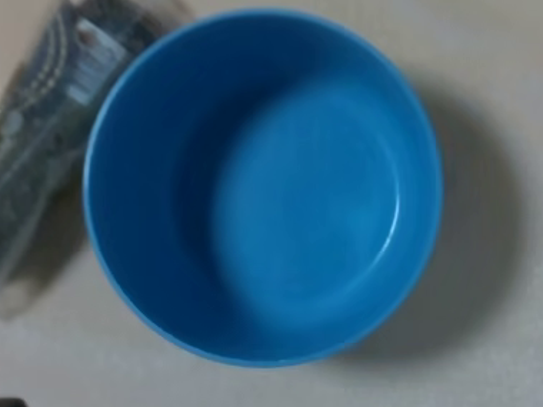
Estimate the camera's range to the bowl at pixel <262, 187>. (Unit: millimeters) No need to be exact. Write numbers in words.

three hundred thirty-two millimetres

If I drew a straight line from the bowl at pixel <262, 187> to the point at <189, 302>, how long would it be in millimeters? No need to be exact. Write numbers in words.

fifty-two millimetres

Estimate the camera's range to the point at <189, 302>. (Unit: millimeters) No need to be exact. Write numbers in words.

three hundred thirteen millimetres

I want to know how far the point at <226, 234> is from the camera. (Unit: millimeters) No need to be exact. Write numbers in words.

three hundred thirty-three millimetres

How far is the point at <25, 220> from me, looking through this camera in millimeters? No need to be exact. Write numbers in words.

three hundred twenty-one millimetres

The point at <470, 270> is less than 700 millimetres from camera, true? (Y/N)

Y

